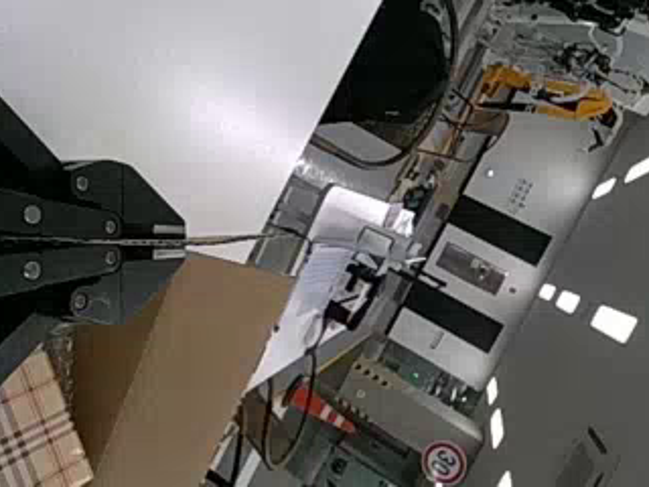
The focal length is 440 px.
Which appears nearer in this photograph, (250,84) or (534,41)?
(250,84)

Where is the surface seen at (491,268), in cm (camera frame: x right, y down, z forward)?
(365.4, 55.4, 930.2)

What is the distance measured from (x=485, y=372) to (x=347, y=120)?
9344 millimetres

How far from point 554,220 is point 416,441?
524.2 centimetres

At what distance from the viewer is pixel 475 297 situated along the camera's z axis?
9.435 m

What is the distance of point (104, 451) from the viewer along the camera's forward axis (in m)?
0.269

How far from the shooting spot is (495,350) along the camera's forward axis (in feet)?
30.392

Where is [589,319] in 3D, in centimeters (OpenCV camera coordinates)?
(341.0, 98.3, 536.6)

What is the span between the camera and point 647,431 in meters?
2.951

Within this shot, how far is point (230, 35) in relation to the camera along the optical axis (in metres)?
0.375

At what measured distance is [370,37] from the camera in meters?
1.121

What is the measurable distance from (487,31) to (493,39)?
0.955 ft

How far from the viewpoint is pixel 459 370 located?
9510 mm

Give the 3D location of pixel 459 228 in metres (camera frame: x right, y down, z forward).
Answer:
(3.004, -0.339, 9.545)

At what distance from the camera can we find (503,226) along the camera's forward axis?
9.195 meters

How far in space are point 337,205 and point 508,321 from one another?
9.145m

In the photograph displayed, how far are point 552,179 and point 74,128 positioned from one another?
994.1 centimetres

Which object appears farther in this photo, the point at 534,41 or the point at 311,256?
the point at 534,41

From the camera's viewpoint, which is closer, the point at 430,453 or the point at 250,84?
the point at 250,84

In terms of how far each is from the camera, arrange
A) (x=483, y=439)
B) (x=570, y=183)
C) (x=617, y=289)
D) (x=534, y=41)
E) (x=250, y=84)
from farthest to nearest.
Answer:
(x=570, y=183) → (x=483, y=439) → (x=617, y=289) → (x=534, y=41) → (x=250, y=84)

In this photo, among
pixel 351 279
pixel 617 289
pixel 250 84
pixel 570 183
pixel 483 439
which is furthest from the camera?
pixel 570 183

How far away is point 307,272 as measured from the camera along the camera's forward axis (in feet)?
3.732

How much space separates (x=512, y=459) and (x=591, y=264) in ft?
10.376
